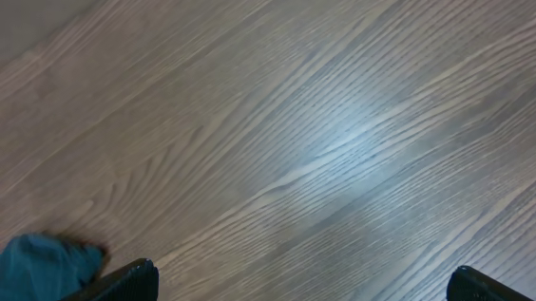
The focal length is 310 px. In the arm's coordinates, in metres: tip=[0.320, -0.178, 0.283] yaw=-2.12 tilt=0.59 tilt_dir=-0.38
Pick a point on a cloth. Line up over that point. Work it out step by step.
Cloth: at (49, 267)
Spot straight below the gripper: (330, 223)
Offset right in the picture: about -0.346 m
Offset up in the picture: about -0.058 m
Picture right, in the arm's axes = (cos(yaw), sin(yaw)) = (cos(-2.12), sin(-2.12)) = (-0.522, -0.853)
Picture up, in the arm's axes = (-sin(yaw), cos(yaw)) = (0.853, -0.522)
Move = offset right * picture right + offset up * picture up = -0.346 * (-0.522, -0.853) + (-0.058) * (0.853, -0.522) = (0.131, 0.325) m
Target = tip + move = (0.320, -0.178) + (0.131, 0.325) = (0.451, 0.147) m
Length of the move = sqrt(0.131^2 + 0.325^2) = 0.350 m
Lined up to begin with (within 0.02 m)? 0.350 >= 0.02, so no
